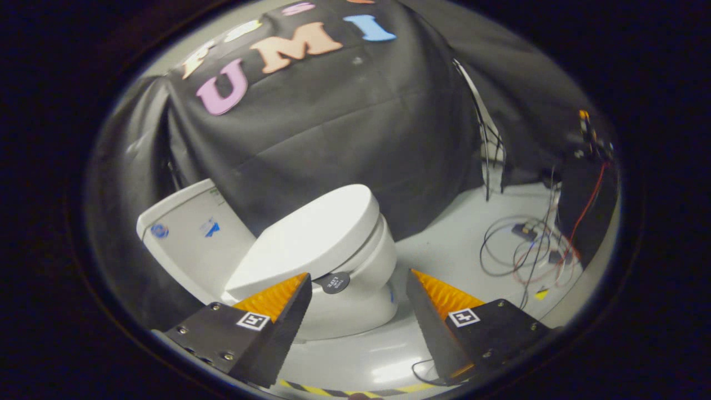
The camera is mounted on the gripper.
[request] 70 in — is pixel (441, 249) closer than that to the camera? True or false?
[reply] true
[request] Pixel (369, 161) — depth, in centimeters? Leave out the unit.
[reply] 72.3
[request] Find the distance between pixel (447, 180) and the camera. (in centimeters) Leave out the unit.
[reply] 80.9
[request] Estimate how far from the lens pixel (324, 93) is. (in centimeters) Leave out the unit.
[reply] 59.7
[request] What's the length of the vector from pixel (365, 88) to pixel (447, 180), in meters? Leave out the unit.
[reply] 0.615
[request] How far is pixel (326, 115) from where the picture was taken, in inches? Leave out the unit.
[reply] 25.2
